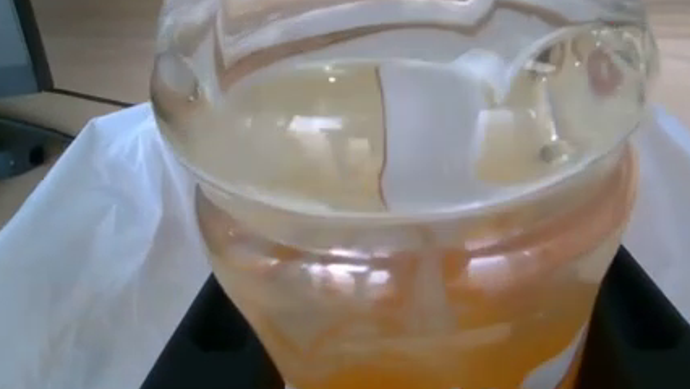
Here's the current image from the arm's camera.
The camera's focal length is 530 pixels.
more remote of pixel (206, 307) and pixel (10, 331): pixel (10, 331)
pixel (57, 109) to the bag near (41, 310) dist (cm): 35.9
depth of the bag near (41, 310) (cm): 13.2
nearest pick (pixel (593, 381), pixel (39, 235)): pixel (593, 381)
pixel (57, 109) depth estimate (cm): 44.1
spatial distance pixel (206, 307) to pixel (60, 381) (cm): 7.2
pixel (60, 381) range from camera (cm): 13.6
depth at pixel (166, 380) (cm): 7.8
